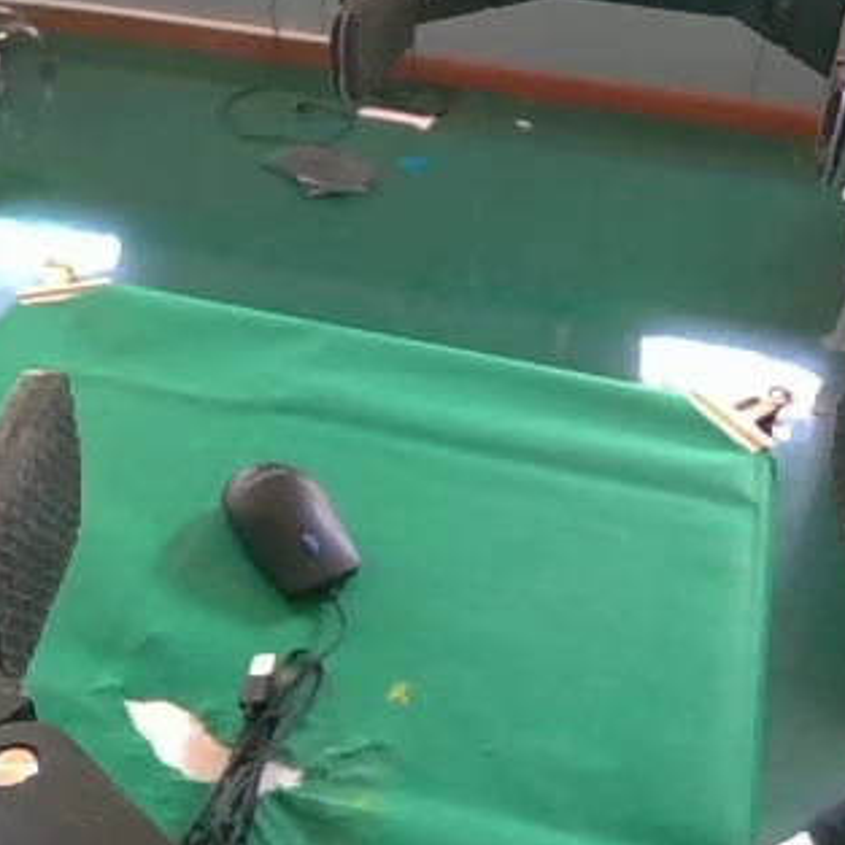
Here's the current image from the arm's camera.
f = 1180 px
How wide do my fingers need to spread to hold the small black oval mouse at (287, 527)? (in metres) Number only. 0.060
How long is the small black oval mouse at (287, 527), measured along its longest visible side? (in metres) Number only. 0.093
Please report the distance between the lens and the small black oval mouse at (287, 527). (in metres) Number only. 0.700
